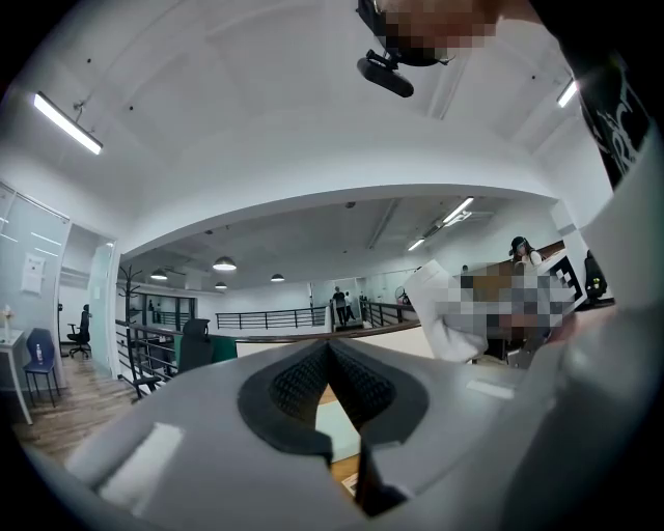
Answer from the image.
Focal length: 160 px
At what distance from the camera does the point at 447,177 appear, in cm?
approx. 135.0cm
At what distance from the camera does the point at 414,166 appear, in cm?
approx. 138.5cm
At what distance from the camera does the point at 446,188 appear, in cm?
approx. 137.9cm
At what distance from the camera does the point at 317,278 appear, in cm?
approx. 575.3cm
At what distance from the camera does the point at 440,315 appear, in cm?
approx. 19.2cm
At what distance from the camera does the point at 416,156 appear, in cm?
approx. 141.1cm
